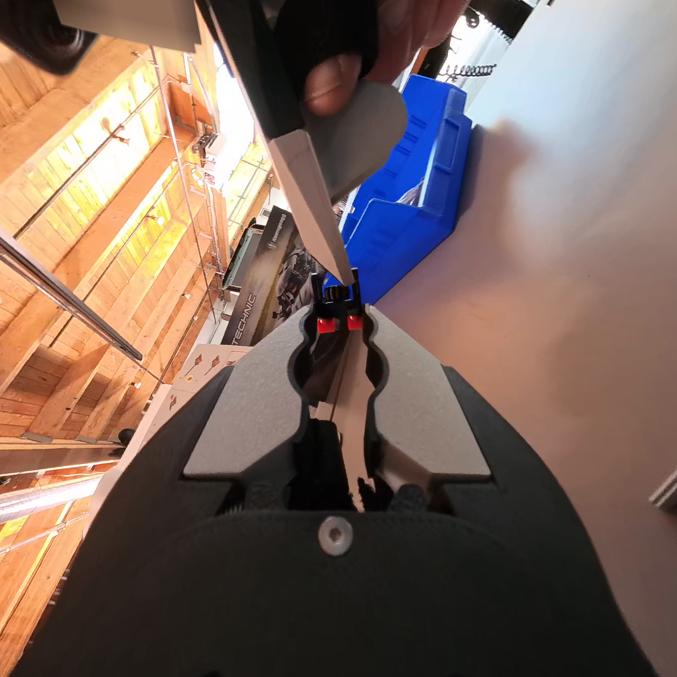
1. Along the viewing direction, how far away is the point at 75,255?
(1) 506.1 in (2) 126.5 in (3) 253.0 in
2
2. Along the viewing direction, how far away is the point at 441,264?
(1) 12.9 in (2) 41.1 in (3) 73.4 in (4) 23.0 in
1
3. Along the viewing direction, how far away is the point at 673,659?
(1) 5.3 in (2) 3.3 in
2
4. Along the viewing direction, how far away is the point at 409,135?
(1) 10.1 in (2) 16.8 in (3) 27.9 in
2
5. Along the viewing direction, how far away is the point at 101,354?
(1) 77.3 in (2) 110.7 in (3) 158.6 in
3
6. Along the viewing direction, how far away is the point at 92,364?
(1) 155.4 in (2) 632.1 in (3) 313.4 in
1
